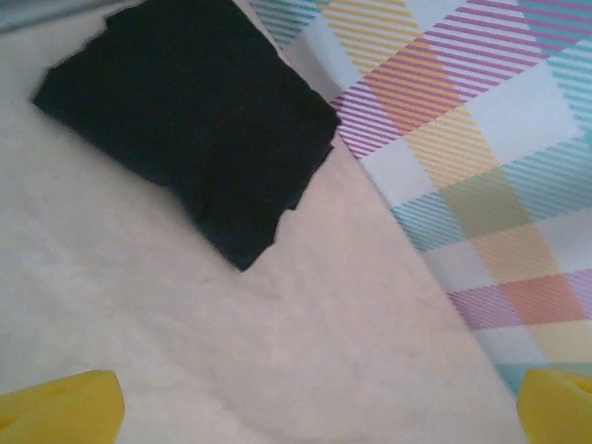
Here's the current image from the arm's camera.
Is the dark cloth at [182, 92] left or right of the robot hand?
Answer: Should be left.
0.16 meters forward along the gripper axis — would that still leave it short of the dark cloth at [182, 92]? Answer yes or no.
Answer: Yes
